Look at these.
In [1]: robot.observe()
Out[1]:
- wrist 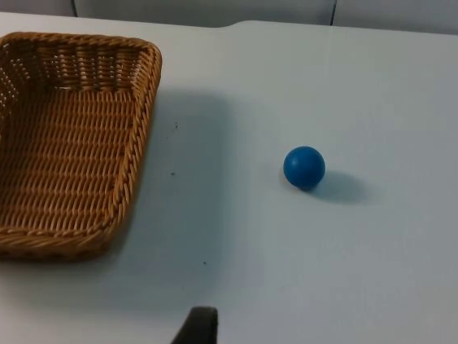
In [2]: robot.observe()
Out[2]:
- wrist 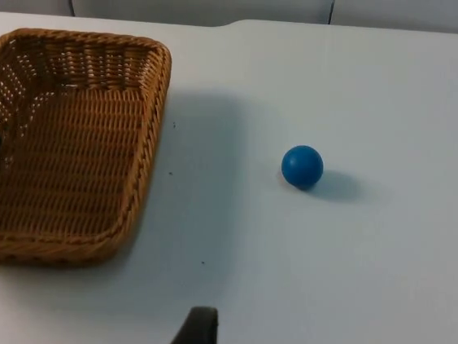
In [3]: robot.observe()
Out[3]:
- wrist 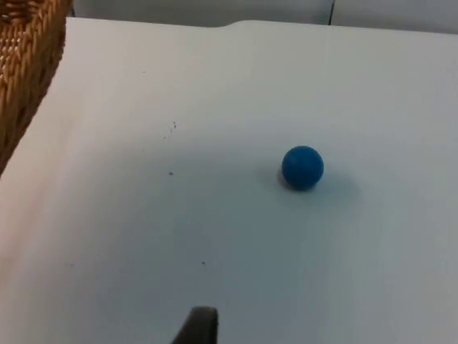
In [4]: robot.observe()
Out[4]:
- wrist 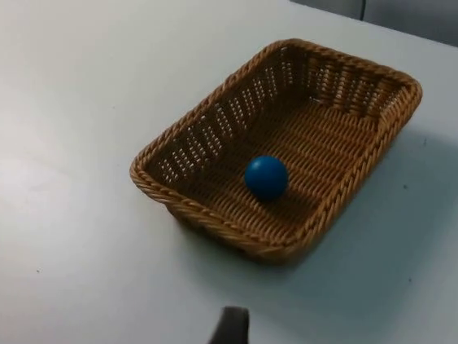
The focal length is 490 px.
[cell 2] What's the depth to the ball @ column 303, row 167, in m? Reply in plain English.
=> Somewhere near 0.487 metres.
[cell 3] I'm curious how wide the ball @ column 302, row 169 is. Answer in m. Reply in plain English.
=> 0.043 metres, roughly.
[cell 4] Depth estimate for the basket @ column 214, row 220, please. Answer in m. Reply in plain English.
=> 0.423 metres from the camera.
